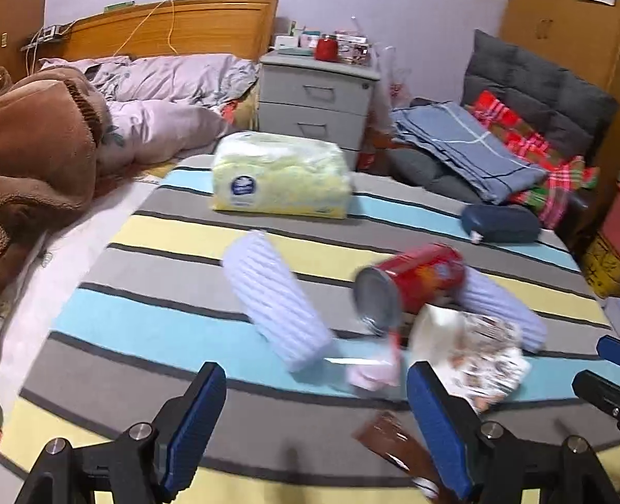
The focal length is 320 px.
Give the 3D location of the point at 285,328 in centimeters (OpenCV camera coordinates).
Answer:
(-1.4, 4.3, 17.7)

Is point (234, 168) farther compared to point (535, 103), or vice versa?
point (535, 103)

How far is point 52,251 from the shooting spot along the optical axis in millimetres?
372

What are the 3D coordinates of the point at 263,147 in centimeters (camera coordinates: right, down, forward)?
(-4.4, -9.9, 28.9)

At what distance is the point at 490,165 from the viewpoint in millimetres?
625

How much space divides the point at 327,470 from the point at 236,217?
235 millimetres

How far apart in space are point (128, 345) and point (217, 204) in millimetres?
164

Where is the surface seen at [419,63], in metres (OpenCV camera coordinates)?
(0.485, -0.870, 1.201)

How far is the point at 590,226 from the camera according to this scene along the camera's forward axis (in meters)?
0.829

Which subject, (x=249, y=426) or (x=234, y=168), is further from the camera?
(x=234, y=168)

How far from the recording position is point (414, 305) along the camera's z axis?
0.198 metres

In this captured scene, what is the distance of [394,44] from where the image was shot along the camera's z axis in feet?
3.854

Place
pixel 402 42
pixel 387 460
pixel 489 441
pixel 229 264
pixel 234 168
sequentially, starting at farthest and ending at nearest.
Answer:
pixel 402 42
pixel 234 168
pixel 229 264
pixel 387 460
pixel 489 441

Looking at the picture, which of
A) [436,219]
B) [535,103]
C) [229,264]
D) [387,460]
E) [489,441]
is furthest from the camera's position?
[535,103]

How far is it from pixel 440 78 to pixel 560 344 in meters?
1.386

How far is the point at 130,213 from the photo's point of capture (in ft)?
1.532

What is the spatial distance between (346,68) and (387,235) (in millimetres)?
865

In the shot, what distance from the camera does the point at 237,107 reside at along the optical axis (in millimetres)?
962

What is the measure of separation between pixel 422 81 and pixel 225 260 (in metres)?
1.408

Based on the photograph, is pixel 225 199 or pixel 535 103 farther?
pixel 535 103

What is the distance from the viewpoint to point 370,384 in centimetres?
17.1

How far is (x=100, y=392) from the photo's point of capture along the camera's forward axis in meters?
0.151

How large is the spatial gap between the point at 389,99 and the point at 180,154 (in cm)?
90.3
